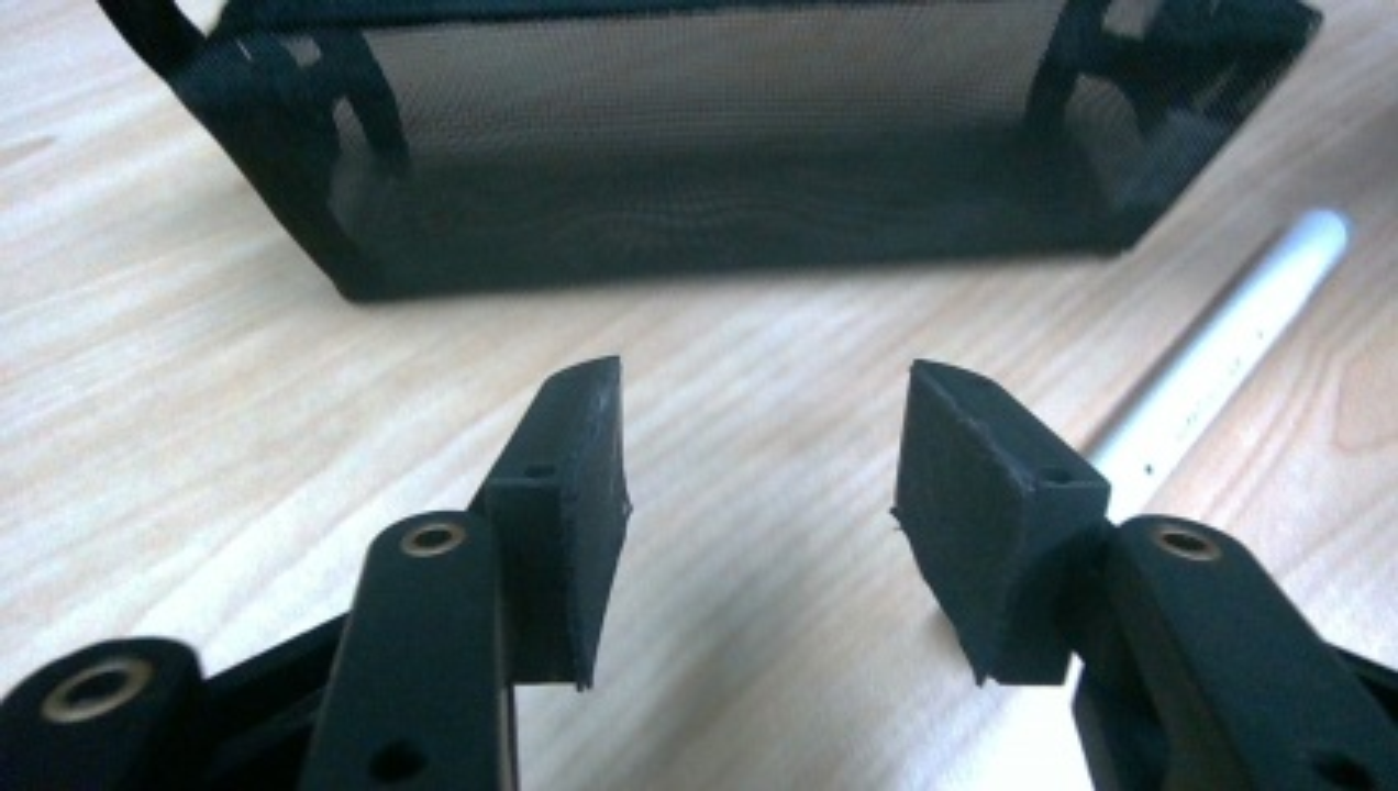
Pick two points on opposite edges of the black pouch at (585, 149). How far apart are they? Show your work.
Physical size ≈ 19.7 cm
Edges: (225, 149), (1218, 149)
Apparent size = 1218 − 225 = 993 px
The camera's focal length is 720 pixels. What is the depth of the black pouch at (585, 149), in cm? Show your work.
Depth = focal length × physical size / apparent size = 720 × 19.7 / 993 = 14.3 cm
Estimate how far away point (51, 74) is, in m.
0.22
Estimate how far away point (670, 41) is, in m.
0.12
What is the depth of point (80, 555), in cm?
14.2
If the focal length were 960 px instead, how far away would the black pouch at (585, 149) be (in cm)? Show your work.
Depth = focal length × physical size / apparent size = 960 × 19.7 / 993 = 19.0 cm
